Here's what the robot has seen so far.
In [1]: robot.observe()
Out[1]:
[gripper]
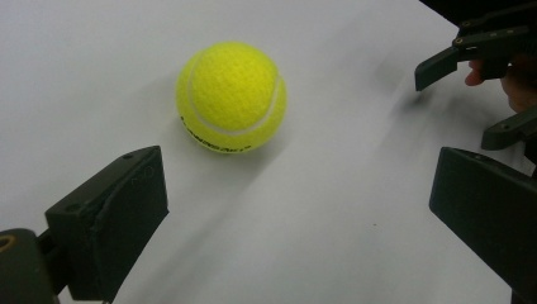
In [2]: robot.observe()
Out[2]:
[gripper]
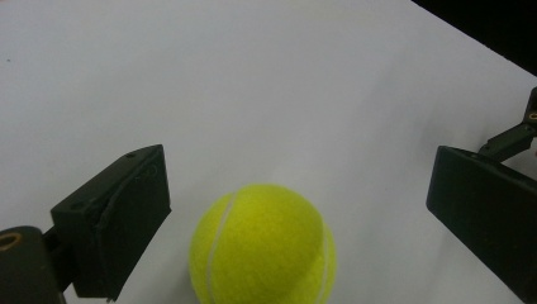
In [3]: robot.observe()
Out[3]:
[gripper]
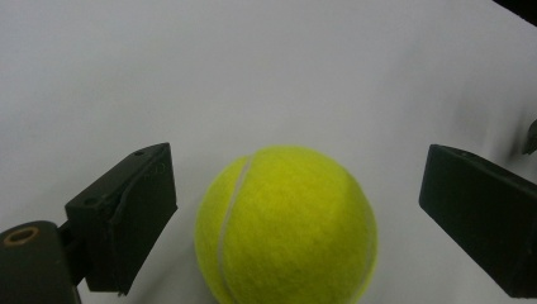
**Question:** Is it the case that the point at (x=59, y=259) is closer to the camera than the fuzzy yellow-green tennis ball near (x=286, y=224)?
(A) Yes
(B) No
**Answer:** A

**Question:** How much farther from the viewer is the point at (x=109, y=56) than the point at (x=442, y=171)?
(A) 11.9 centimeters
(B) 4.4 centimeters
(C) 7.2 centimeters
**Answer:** C

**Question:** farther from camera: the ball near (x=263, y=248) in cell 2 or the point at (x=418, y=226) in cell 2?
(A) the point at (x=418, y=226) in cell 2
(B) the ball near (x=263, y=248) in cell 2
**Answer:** A

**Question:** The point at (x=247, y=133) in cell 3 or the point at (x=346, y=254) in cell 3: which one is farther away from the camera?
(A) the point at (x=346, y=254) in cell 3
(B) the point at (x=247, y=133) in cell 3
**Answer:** B

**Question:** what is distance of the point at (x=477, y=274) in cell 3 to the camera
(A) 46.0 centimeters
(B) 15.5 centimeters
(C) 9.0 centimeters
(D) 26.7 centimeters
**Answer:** B

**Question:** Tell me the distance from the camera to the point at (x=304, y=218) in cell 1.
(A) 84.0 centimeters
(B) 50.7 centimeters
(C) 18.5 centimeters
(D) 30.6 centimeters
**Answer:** C

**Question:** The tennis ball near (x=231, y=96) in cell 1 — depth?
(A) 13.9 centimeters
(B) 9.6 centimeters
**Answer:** A

